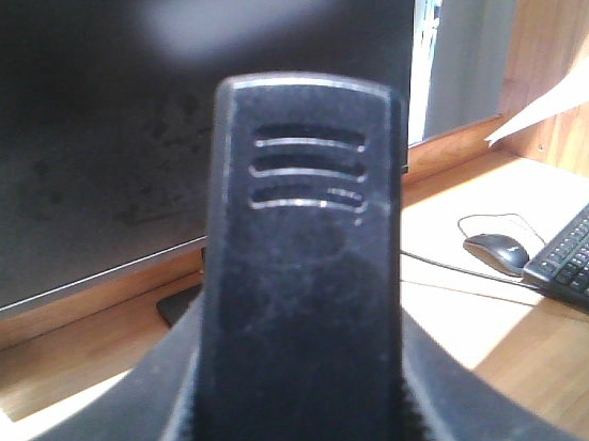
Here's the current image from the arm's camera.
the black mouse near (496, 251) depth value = 80.9 cm
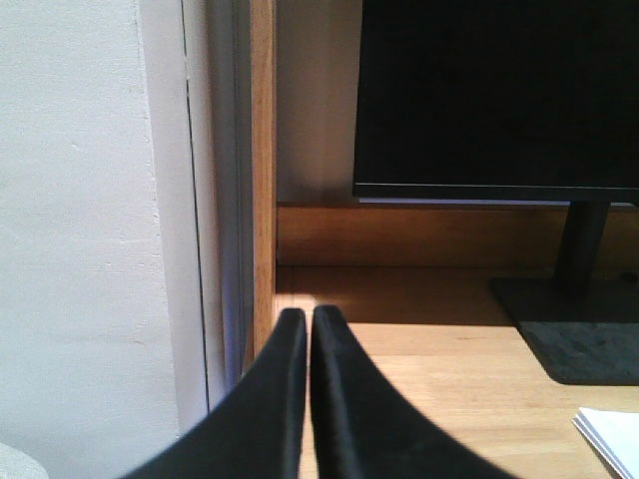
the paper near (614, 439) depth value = 36.3 cm
